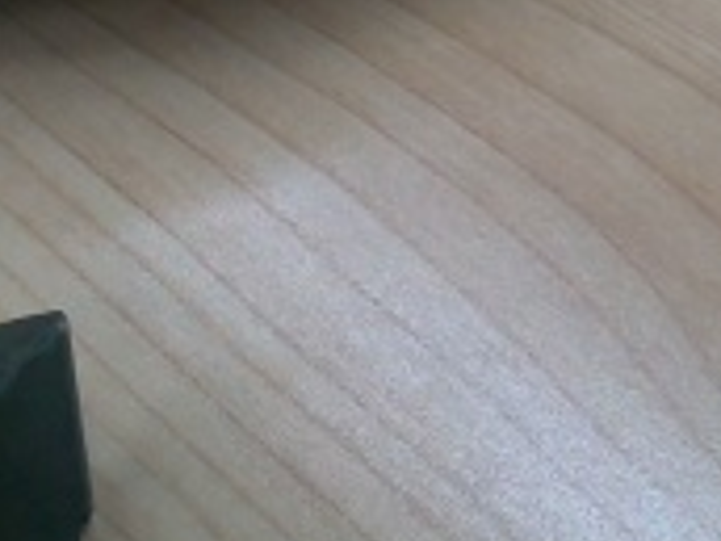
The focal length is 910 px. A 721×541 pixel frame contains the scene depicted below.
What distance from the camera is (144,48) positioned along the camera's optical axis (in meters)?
0.128

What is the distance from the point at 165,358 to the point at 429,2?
6.1 cm

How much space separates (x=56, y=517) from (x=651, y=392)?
0.202 ft

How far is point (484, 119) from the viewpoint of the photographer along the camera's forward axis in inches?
4.65

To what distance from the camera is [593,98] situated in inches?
4.65

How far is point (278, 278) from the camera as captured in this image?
4.32 inches

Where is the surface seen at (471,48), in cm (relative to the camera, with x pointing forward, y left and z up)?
(12.4, -1.5, 3.0)

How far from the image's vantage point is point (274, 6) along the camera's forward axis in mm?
130

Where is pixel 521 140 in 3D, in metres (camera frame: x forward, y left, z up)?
(0.116, -0.021, 0.017)

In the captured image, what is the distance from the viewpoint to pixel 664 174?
0.367 ft

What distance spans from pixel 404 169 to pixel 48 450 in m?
0.056

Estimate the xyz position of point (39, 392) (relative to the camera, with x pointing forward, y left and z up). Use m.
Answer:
(0.077, 0.026, -0.010)

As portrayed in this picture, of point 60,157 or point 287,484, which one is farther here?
point 60,157

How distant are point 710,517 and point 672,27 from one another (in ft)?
0.221

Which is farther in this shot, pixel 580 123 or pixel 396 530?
pixel 580 123

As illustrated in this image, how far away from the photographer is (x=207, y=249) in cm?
11.2

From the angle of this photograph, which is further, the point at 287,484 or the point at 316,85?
the point at 316,85

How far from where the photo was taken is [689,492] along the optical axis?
9.3cm

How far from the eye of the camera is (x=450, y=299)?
0.348 feet

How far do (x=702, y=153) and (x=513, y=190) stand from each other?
25 millimetres
